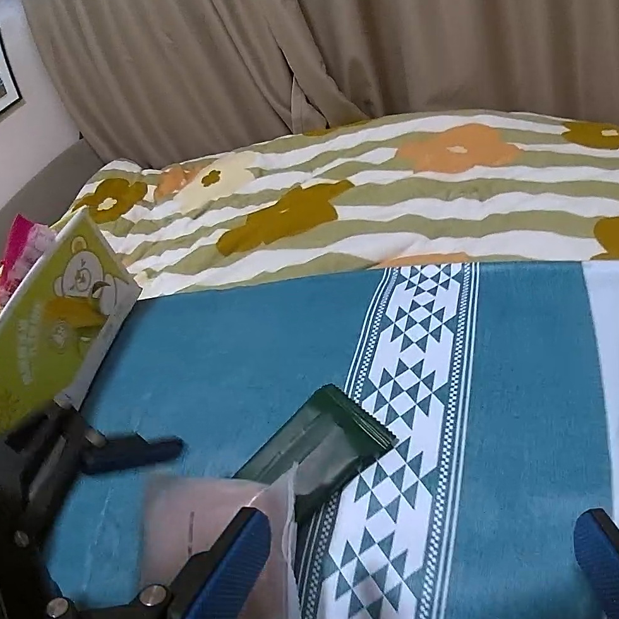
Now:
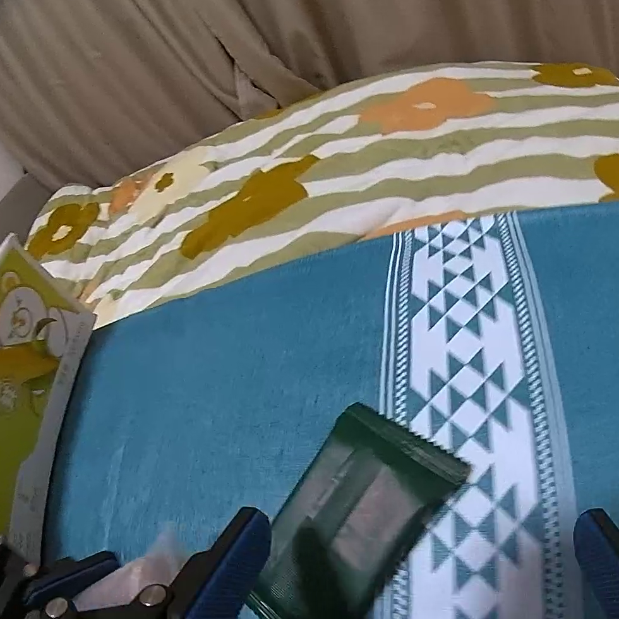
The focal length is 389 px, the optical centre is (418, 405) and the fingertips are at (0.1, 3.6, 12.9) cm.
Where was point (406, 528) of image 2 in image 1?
[344, 470]
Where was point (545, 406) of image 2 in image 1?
[457, 403]
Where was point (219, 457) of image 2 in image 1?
[225, 406]
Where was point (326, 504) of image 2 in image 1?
[293, 446]
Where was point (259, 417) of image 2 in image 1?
[259, 382]
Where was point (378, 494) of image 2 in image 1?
[329, 444]
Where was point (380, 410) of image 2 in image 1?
[344, 391]
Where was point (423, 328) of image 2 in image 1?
[387, 340]
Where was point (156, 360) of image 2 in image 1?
[187, 332]
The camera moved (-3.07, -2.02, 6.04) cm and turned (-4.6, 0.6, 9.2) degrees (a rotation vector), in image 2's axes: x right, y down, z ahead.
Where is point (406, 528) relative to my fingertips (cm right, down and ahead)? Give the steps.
In image 1: (344, 470)
Lens distortion: small
Without the rotation = (344, 470) rotated by (4.6, -0.6, -9.2) degrees = (349, 450)
Shift in y = 450 - 528 = -78 px
Pixels from centre = 450 - 405 = 45 px
Depth = (focal length * move down - pixels from centre * move ahead) / shift = (389 * (-2.02) - 45 * 6.04) / (-78) = (-785.78 - 271.8) / (-78) = -1057.58 / (-78) = 13.6 cm
Right of the camera ~ -0.4 cm
Down from the camera ~ 4.5 cm
Offset = (right, down, depth) - fingertips = (-0.4, 4.5, 13.6) - (0.1, 3.6, 12.9) = (-0.5, 0.9, 0.7) cm
Would the fingertips close on that exact spot? yes
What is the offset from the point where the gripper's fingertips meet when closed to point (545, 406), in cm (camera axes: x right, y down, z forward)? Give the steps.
In image 1: (457, 403)
Lens distortion: small
Without the rotation = (457, 403) rotated by (4.6, -0.6, -9.2) degrees = (450, 366)
Shift in x = 450 - 545 = -95 px
Pixels from centre = 450 - 418 = 32 px
Depth = (focal length * move right - pixels from centre * move ahead) / shift = (389 * (-3.07) - 32 * 6.04) / (-95) = (-1194.23 - 193.28) / (-95) = -1387.51 / (-95) = 14.6 cm
Right of the camera ~ 4.9 cm
Down from the camera ~ 0.0 cm
Offset = (right, down, depth) - fingertips = (4.9, 0.0, 14.6) - (0.1, 3.6, 12.9) = (4.8, -3.6, 1.7) cm
Would the fingertips close on that exact spot? no
